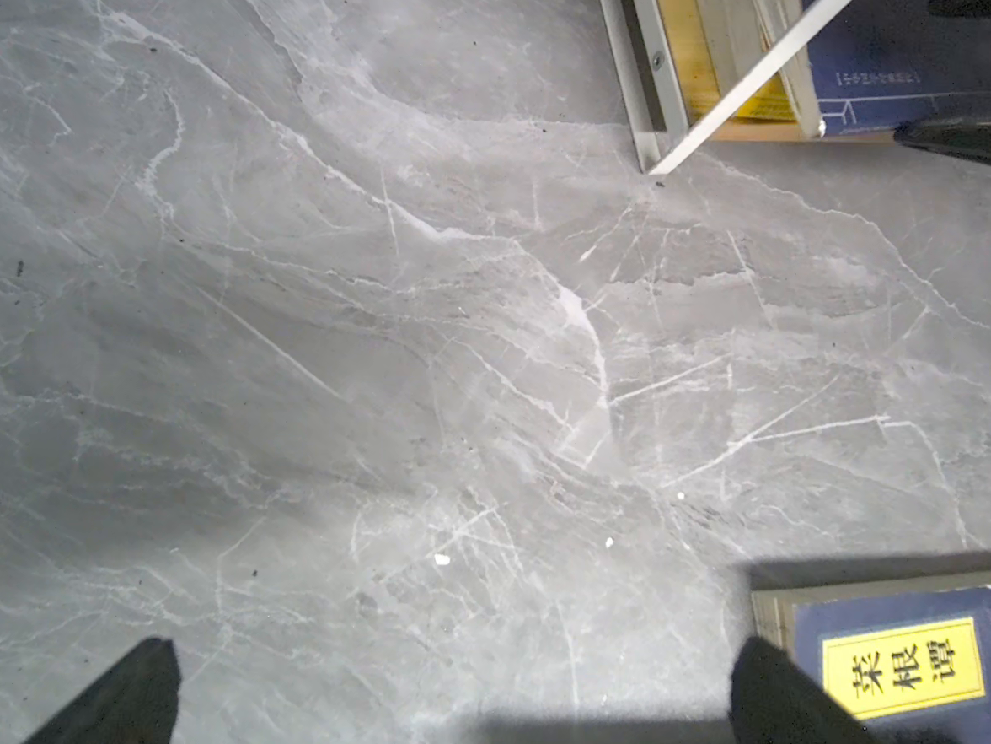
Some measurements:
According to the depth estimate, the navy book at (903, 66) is 23.4 centimeters from the camera.
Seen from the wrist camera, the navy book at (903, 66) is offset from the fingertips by 18.8 centimeters to the right.
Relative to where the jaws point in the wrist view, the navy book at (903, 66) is 8.1 centimeters up.
